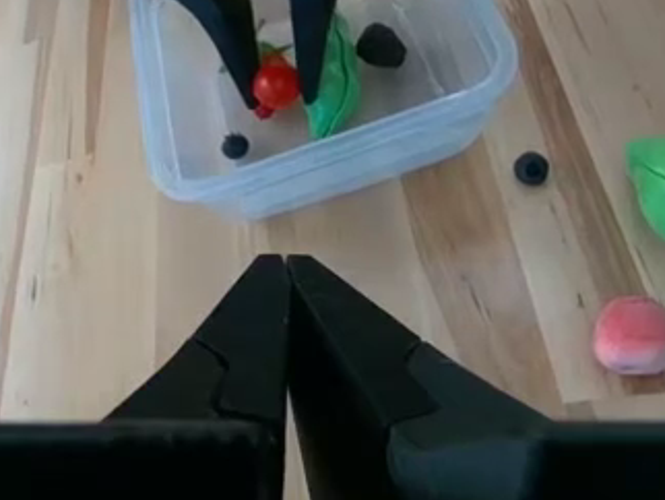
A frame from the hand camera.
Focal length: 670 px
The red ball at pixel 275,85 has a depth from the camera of 0.35 m.
